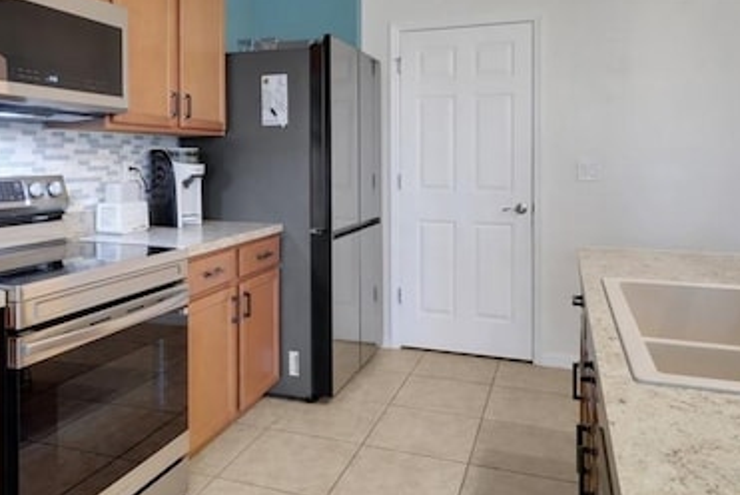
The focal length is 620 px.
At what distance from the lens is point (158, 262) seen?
79.0 inches

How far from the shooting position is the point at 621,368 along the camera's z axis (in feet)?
3.33

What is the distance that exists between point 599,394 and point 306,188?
213 cm

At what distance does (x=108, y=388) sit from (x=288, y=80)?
1700 mm

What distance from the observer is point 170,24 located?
2.50 meters

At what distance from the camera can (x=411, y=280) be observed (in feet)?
13.0

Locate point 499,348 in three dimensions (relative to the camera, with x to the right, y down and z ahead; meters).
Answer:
(0.76, 0.59, 3.86)

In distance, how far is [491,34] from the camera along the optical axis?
3599 millimetres

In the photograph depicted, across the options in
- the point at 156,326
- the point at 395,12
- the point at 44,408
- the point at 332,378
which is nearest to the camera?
the point at 44,408

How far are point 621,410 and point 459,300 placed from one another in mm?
3041

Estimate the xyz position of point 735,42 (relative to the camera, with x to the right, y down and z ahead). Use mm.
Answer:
(1881, -1073, 3277)

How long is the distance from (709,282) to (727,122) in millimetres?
2049

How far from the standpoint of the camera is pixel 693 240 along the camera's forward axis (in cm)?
346

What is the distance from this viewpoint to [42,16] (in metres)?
1.81

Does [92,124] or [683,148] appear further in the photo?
[683,148]

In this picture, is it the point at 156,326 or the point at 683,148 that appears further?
the point at 683,148

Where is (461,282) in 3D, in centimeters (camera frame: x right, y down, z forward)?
(55, 20, 387)

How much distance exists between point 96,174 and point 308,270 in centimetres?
108

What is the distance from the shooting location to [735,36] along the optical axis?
327 centimetres

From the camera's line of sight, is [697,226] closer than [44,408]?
No

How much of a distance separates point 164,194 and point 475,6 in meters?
2.12

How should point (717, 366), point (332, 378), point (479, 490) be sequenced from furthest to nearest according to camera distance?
point (332, 378)
point (479, 490)
point (717, 366)

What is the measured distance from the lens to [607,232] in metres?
3.57
